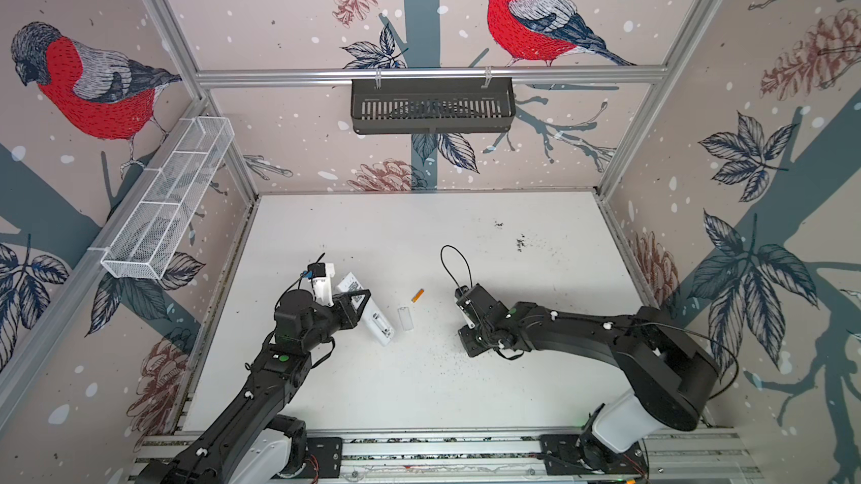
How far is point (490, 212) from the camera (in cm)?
120.1
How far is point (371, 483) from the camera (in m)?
0.721
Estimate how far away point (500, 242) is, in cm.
111.4
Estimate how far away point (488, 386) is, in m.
0.842
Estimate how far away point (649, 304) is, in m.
1.020
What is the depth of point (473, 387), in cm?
84.2
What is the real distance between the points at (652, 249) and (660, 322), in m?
0.644
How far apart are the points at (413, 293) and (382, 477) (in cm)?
42.2
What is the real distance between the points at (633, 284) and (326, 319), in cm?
84.2
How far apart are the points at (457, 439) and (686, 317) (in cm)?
63.7
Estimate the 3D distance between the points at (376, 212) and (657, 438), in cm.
91.0
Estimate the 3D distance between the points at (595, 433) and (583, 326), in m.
0.237
